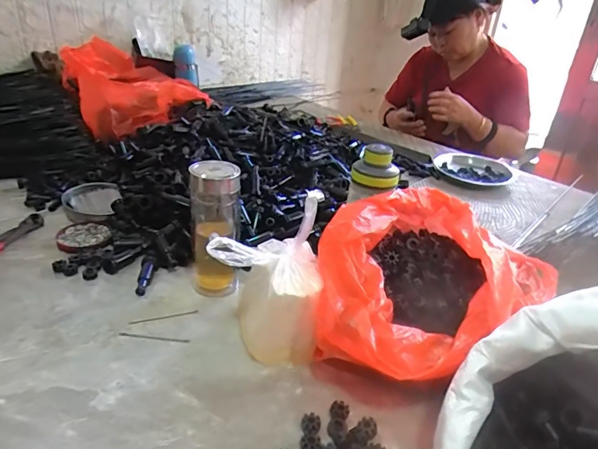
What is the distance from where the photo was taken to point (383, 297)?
0.467 meters

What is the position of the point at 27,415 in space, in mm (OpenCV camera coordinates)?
(-266, 186, 435)

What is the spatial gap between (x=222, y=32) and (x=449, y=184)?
105.9cm

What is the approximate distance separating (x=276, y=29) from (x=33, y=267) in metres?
1.527

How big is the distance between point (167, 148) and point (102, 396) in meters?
0.552

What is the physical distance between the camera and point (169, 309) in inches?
23.10

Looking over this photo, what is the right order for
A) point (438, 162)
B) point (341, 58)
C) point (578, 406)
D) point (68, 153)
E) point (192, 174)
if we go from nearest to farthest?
point (578, 406), point (192, 174), point (68, 153), point (438, 162), point (341, 58)

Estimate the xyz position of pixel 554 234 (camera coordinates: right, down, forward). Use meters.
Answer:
(0.449, 0.018, 0.780)

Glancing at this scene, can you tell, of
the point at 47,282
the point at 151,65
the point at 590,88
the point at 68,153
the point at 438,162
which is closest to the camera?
the point at 47,282

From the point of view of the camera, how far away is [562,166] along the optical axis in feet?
6.638

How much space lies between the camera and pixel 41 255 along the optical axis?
2.213ft

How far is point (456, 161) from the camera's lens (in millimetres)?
1136

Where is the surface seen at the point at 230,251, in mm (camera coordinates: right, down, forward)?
(-73, 28, 476)

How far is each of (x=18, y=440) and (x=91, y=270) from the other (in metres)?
0.271

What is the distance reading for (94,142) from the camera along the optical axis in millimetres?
997

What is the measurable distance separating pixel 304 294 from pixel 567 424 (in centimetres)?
27.4

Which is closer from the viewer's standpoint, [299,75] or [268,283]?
[268,283]

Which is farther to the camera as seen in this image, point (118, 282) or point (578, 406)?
point (118, 282)

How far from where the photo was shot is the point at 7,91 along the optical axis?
3.908 ft

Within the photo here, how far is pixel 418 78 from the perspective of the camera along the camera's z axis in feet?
5.078

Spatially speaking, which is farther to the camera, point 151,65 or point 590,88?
point 590,88

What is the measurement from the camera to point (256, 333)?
20.05 inches

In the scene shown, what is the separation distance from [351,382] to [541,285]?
0.840 ft
